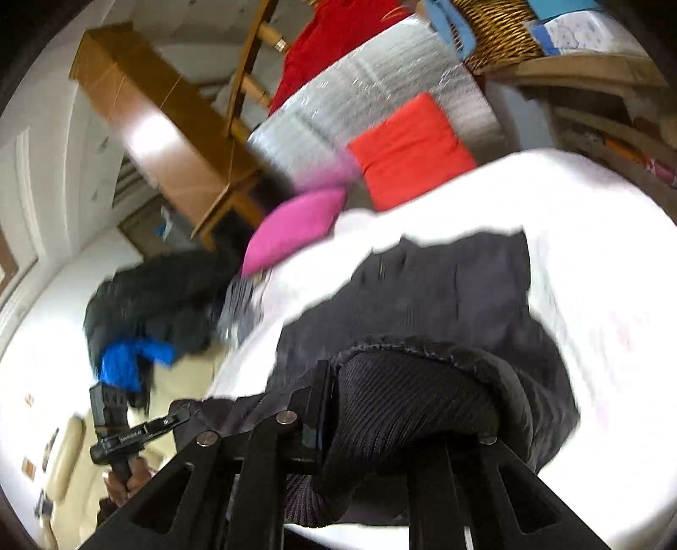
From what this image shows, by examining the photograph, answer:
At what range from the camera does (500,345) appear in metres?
0.243

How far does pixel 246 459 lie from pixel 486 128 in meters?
1.130

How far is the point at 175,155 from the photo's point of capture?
0.916 meters

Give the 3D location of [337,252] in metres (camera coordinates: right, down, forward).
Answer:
(-0.019, -0.139, 0.780)

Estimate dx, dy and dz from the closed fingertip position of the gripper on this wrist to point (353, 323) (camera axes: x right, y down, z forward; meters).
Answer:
(0.016, 0.003, 0.293)

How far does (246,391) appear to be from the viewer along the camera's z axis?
606 mm

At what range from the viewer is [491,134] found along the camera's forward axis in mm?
742

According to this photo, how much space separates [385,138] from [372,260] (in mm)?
581

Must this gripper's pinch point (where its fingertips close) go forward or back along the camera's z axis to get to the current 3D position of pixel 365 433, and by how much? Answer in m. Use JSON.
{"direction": "back", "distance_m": 0.059}

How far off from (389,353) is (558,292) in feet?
1.022

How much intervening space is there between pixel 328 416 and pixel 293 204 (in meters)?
0.947

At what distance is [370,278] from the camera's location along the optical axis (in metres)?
0.550

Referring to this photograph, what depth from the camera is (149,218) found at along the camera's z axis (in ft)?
12.333

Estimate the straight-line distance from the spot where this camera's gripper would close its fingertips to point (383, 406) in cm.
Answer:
5.5

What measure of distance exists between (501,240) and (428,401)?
36.6 cm

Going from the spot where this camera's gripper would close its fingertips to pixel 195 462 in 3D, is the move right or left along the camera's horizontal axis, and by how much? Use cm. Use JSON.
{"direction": "left", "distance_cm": 4.3}

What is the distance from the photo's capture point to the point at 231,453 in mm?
65

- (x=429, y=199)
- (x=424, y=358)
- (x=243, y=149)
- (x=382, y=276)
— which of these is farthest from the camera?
(x=243, y=149)

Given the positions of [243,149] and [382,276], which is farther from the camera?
[243,149]

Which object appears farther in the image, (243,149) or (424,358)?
(243,149)

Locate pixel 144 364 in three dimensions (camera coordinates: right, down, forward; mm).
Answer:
(-725, 239, 726)

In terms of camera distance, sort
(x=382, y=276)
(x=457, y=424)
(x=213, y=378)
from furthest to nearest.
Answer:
(x=213, y=378)
(x=382, y=276)
(x=457, y=424)

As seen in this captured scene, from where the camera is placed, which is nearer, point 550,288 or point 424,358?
point 424,358

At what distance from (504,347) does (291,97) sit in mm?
1134

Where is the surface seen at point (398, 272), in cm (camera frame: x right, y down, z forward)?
(10.7, -5.1, 49.7)

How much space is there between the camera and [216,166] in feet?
3.191

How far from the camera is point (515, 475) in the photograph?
4.7cm
